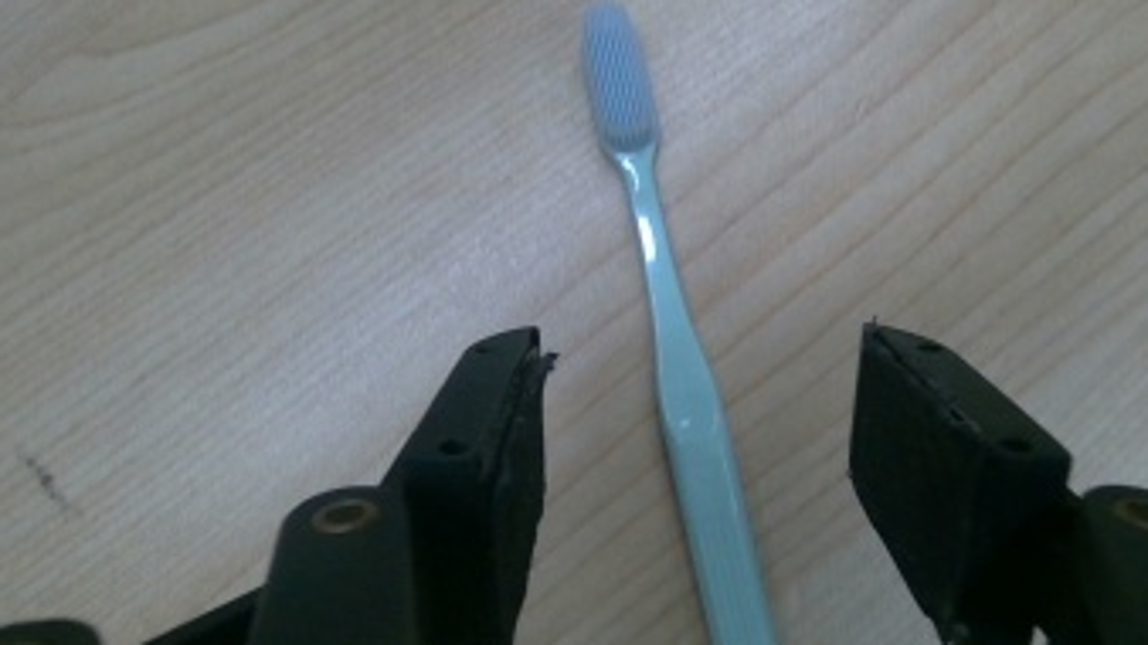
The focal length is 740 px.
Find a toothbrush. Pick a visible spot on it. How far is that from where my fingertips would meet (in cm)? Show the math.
Where the fingertips would meet: pixel (688, 392), depth ≈ 11.4 cm
Toothbrush: pixel (616, 79), depth ≈ 14.1 cm
Forward = object depth − fingertip depth = 14.1 − 11.4 = 2.7 cm
Right of the fingertips ≈ -1.1 cm
Down from the fingertips ≈ -5.8 cm
Distance = √(forward² + right² + down²) = √(2.7² + (-1.1)² + (-5.8)²) = 6.5 cm
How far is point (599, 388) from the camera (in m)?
0.153
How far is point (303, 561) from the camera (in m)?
0.062
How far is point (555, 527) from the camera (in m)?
0.153
